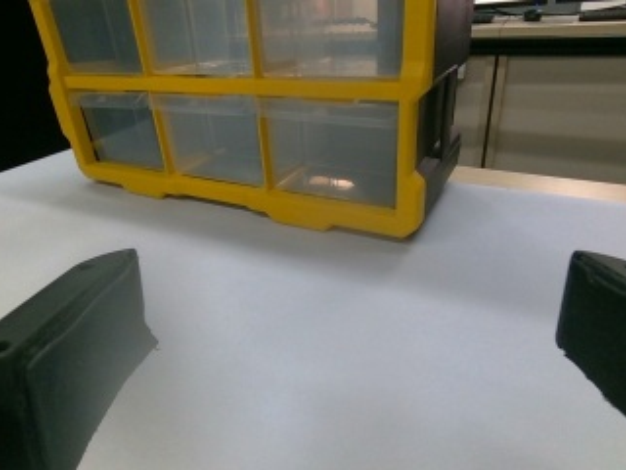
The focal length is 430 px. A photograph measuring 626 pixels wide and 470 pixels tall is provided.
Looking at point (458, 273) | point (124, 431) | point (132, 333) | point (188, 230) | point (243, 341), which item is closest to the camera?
point (132, 333)

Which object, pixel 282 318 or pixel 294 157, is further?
pixel 294 157

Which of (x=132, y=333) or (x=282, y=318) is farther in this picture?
(x=282, y=318)

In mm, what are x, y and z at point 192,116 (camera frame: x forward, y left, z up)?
(387, 110, 108)

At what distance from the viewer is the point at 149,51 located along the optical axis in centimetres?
37.3

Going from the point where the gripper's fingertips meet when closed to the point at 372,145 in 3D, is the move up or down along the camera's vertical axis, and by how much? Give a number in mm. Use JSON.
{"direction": "up", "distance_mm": 73}

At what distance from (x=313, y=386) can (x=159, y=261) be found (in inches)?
6.86

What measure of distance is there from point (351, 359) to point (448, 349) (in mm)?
54

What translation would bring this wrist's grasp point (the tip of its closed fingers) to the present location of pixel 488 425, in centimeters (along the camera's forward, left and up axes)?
(7.7, -7.0, -7.9)

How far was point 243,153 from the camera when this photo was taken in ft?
1.241

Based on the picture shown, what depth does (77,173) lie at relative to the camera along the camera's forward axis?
52.6cm

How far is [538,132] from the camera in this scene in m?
1.331

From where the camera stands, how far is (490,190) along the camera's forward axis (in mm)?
408

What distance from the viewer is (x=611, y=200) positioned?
38.0 cm

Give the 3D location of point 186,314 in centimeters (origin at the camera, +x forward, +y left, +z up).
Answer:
(27.0, 8.0, -5.0)

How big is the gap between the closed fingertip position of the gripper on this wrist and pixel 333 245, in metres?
0.223

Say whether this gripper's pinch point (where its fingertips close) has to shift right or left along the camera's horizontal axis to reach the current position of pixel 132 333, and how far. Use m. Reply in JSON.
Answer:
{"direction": "left", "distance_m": 0.045}

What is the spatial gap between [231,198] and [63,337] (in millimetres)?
332

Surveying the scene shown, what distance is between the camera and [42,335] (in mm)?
62

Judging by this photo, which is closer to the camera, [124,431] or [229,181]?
[124,431]

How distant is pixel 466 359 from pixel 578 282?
151 millimetres

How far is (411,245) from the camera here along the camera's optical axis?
329mm

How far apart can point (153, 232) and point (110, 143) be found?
153 mm

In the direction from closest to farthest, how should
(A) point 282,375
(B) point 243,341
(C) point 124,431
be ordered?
(C) point 124,431 → (A) point 282,375 → (B) point 243,341

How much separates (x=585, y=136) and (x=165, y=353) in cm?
142.3

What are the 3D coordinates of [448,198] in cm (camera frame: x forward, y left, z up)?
(40.0, -12.7, 3.4)

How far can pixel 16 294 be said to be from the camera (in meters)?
0.300
